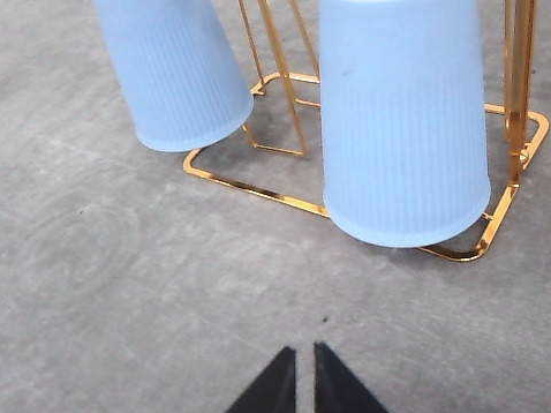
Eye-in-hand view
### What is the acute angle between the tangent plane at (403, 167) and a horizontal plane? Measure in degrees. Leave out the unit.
75

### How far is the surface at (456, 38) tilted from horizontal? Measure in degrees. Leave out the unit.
82

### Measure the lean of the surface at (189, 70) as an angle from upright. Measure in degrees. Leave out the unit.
6

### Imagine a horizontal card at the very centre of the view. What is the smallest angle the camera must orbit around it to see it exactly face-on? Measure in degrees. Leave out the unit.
47

